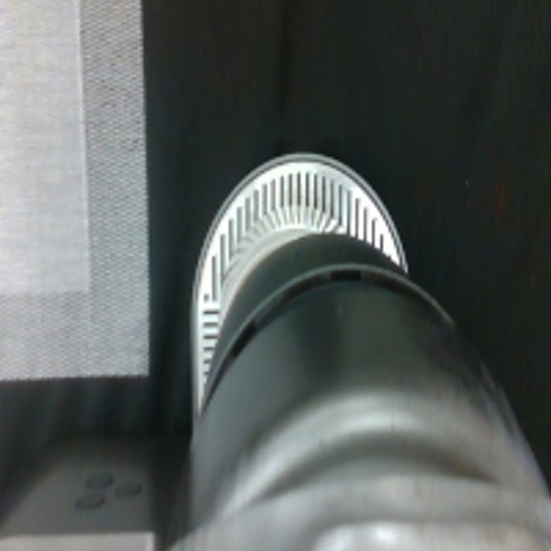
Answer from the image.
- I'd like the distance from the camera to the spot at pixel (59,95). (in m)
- The depth is 0.472 m.
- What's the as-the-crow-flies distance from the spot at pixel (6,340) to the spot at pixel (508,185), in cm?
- I get 36.2 cm.
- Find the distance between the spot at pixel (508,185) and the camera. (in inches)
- The camera is 18.8 in from the spot at pixel (508,185).
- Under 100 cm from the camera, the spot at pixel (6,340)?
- yes
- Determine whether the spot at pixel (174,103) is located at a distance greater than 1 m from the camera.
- no
